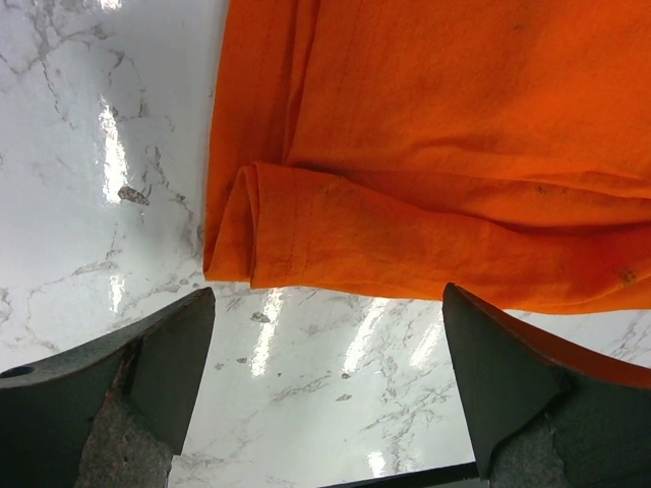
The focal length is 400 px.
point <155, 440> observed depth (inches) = 3.9
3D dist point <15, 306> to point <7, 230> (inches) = 1.5
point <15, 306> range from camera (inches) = 6.3
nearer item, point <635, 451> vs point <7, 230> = point <635, 451>
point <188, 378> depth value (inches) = 4.8
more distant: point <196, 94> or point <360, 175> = point <360, 175>
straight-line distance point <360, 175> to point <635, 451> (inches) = 4.7
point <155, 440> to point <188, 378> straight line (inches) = 0.9
